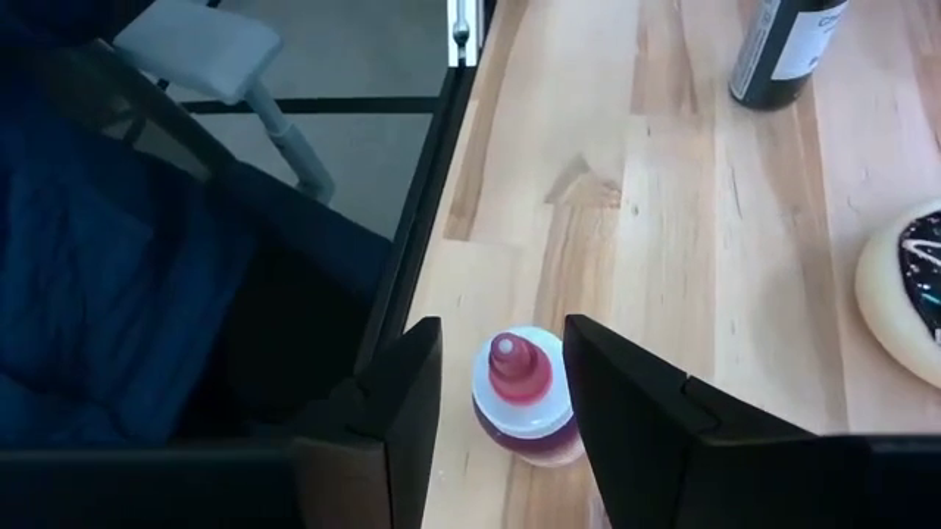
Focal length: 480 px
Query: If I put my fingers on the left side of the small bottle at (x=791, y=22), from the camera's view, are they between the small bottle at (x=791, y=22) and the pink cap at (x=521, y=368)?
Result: Yes.
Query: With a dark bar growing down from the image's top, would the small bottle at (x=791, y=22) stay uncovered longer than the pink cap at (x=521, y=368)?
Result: No.
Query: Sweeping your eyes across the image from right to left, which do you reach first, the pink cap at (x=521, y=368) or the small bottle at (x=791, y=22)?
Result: The small bottle.
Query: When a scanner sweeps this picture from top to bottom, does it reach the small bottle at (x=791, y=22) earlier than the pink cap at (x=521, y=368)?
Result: Yes.
